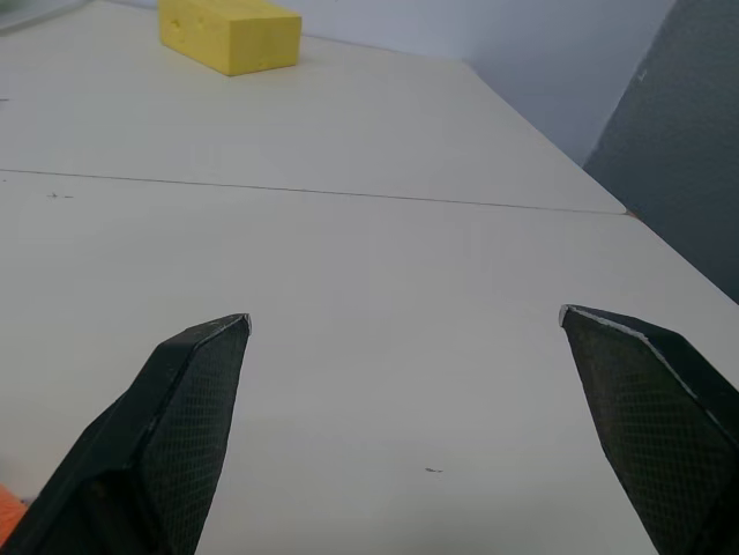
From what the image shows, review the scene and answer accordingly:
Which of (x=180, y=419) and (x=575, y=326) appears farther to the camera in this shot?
(x=575, y=326)

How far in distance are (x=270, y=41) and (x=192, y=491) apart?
1.594ft

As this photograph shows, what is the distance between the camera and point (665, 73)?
691 mm

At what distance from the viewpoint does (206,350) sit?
0.077 m

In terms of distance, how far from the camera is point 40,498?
0.057 m

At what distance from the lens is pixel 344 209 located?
0.293 m

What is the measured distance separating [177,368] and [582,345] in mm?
78

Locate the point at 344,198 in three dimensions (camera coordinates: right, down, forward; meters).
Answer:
(-0.012, -0.053, 0.304)

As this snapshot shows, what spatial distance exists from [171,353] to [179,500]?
0.072 ft

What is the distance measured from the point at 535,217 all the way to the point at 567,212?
3.9 centimetres

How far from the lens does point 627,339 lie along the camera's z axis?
0.254 feet

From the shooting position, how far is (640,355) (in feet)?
0.243

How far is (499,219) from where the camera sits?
32.9 centimetres

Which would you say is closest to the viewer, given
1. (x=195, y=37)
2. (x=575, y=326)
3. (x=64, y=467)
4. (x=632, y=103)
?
(x=64, y=467)

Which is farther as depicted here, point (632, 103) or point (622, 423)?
point (632, 103)

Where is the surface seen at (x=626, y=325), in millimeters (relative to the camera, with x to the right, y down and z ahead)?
(46, 8, 80)

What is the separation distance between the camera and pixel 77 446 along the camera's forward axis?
0.061m

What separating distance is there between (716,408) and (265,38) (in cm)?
49.3

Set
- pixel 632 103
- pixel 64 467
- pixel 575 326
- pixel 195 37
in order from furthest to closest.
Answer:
pixel 632 103 > pixel 195 37 > pixel 575 326 > pixel 64 467

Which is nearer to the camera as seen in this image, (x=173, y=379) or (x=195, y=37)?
(x=173, y=379)

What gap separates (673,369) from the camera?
2.63 inches

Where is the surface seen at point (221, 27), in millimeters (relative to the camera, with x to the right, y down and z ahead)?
(-131, -232, 416)

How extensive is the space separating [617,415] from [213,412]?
0.072 m
